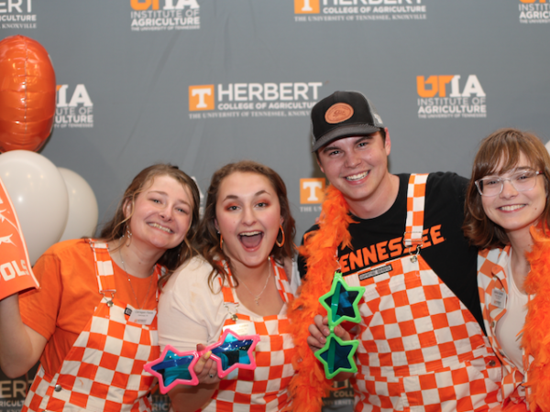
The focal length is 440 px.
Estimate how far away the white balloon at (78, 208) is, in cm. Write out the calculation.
Edge pixels: (63, 167), (66, 240)
Physical size ≈ 38.8 cm
Size in pixels = √((66 − 63)² + (240 − 167)²) = 73 px
Depth = focal length × physical size / size in pixels = 440 × 38.8 / 73 = 233.9 cm
